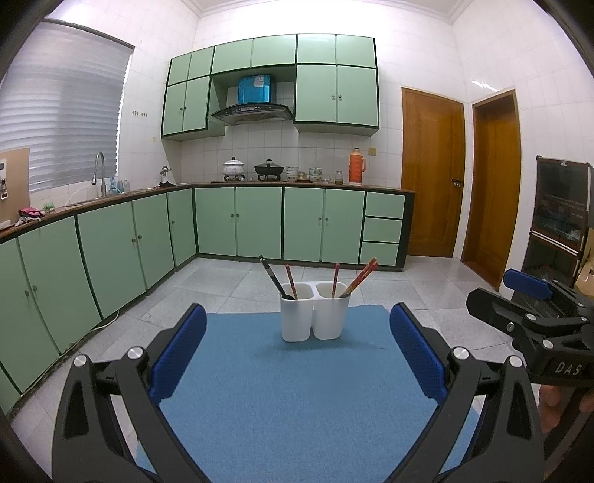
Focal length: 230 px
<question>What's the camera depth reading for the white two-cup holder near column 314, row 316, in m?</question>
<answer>approximately 0.481 m</answer>
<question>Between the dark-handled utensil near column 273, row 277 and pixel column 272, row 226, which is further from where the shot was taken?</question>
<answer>pixel column 272, row 226</answer>
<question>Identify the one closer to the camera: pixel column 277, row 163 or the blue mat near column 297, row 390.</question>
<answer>the blue mat near column 297, row 390</answer>
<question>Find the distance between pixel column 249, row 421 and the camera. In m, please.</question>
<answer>approximately 0.281 m</answer>
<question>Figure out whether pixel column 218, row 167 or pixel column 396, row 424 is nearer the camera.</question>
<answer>pixel column 396, row 424</answer>
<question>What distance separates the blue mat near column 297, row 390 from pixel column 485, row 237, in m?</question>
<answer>approximately 2.846 m</answer>
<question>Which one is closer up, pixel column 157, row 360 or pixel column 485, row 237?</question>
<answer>pixel column 157, row 360</answer>
